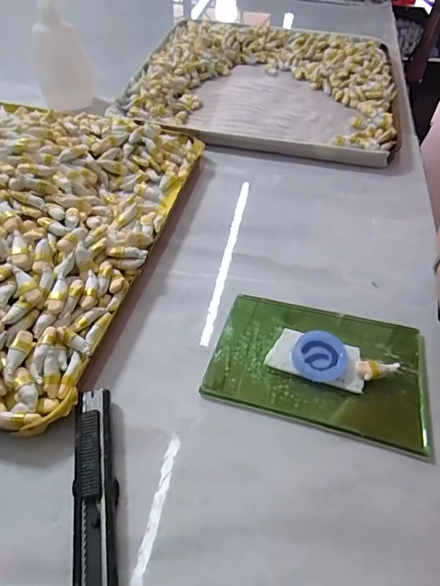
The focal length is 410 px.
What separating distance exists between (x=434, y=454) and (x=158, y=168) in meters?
0.25

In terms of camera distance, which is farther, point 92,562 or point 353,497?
point 353,497

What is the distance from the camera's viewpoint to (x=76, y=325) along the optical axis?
206 millimetres

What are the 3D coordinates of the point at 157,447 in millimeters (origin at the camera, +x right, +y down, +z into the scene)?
(-28, 69, 184)

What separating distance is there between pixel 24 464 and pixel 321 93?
393 millimetres

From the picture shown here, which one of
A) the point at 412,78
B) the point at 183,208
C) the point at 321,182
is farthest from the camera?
the point at 412,78

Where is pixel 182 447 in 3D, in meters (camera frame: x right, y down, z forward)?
(-0.017, 0.069, 0.185)

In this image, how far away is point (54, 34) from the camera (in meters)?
0.33

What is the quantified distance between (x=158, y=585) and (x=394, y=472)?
107mm

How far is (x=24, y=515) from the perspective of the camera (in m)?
0.17

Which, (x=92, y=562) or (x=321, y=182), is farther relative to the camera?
(x=321, y=182)

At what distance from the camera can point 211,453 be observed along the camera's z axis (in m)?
0.18

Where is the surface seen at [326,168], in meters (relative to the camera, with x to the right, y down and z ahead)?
(0.084, -0.099, 0.326)

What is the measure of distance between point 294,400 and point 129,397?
7.9 centimetres

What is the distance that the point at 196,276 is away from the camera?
0.823 feet

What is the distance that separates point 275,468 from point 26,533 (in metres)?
0.10

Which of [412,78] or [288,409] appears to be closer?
[288,409]

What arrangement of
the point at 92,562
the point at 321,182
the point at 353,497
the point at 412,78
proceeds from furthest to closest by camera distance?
the point at 412,78, the point at 321,182, the point at 353,497, the point at 92,562

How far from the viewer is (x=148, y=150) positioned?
0.31 m

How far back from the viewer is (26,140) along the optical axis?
26.7 centimetres

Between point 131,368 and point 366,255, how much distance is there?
163 millimetres

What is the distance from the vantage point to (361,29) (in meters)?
0.61

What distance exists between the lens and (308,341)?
8.32 inches
